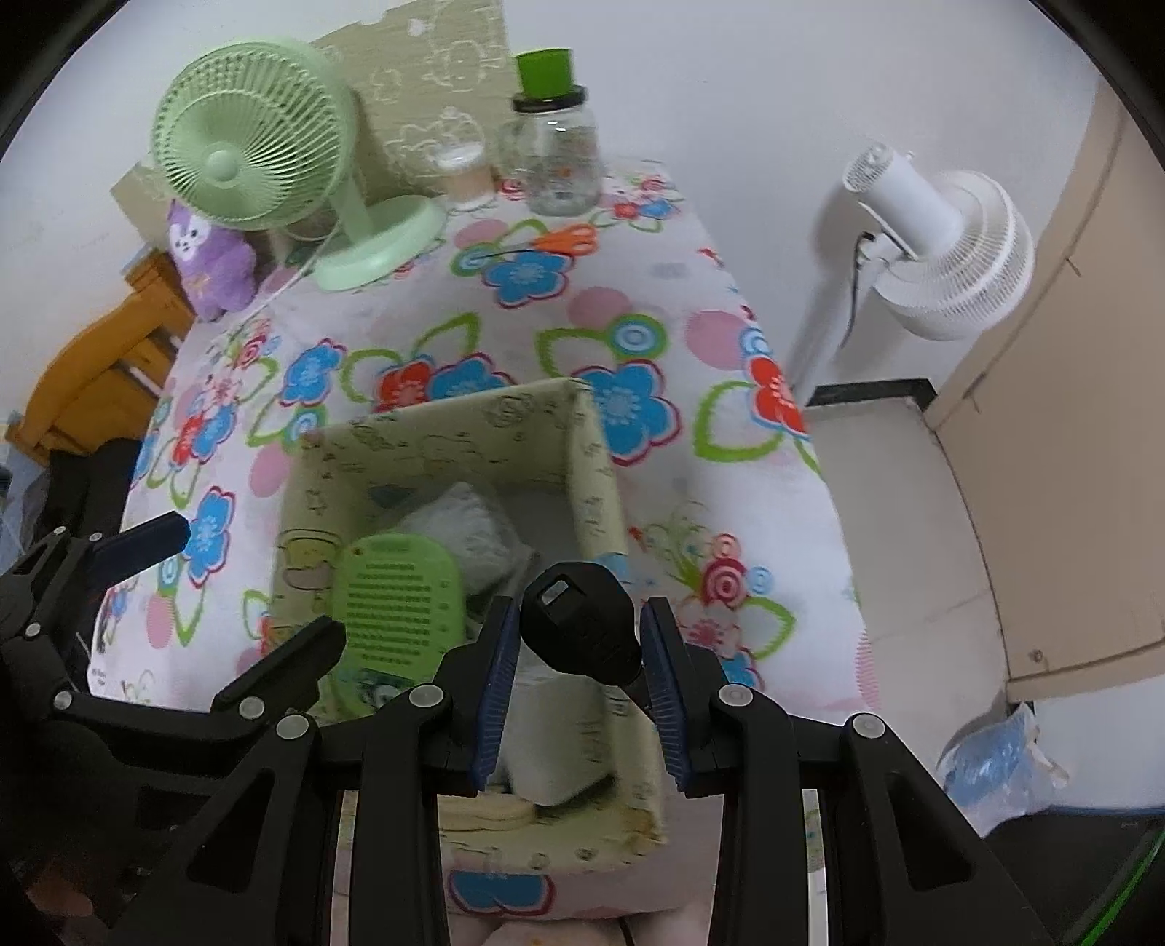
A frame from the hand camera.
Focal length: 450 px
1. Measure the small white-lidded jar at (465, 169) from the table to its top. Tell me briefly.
Its top is 7.4 centimeters up.
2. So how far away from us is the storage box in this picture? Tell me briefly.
Approximately 22.4 centimeters.
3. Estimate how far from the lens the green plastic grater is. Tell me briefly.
Roughly 18.7 centimeters.
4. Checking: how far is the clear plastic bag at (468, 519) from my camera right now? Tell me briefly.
About 21.5 centimeters from the camera.
